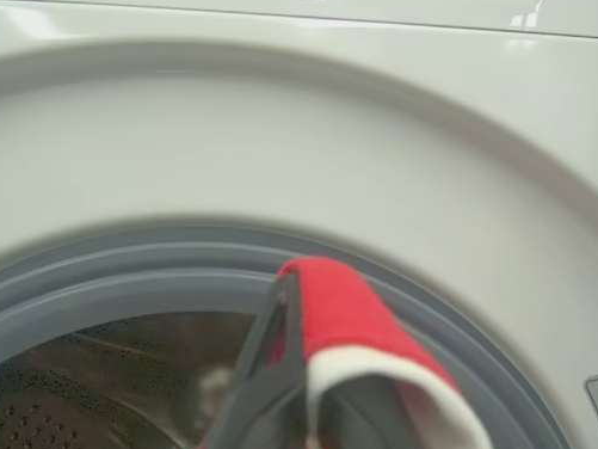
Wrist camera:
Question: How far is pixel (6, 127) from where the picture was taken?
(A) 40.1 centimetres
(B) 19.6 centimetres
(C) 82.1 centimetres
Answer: B

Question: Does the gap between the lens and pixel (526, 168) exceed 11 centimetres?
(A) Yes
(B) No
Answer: A

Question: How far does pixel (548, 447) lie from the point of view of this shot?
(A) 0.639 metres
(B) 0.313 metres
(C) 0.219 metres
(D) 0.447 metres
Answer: C

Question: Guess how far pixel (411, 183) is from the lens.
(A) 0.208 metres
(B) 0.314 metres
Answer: A

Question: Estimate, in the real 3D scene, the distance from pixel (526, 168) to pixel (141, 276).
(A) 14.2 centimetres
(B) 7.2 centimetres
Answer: A

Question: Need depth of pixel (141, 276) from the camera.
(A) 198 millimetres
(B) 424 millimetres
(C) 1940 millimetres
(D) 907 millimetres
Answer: A

